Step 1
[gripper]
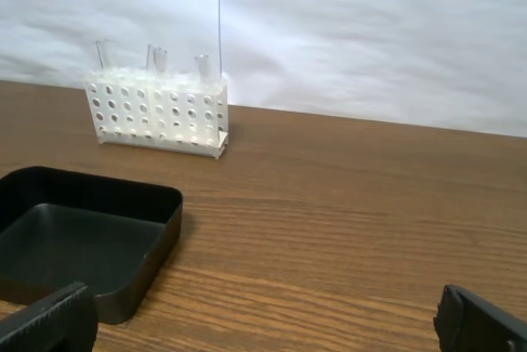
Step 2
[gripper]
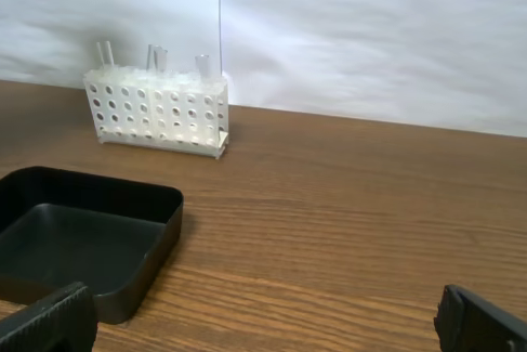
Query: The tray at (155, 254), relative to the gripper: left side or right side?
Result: Left.
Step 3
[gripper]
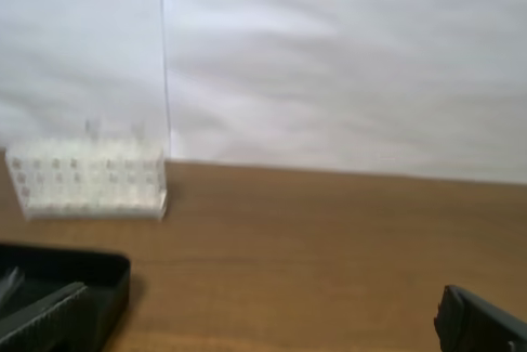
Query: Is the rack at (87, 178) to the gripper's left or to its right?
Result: Left.
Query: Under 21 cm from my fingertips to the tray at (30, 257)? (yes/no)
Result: No.
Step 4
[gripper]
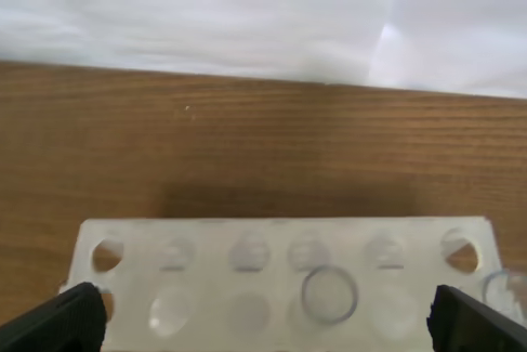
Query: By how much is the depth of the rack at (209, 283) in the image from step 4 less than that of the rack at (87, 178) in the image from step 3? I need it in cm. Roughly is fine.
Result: 30 cm.
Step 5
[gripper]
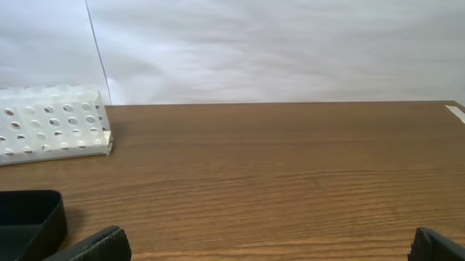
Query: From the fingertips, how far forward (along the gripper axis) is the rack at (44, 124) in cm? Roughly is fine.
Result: 26 cm.
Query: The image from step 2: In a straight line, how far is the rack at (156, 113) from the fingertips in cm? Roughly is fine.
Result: 39 cm.
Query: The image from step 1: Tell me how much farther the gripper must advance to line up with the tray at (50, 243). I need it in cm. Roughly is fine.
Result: 17 cm.
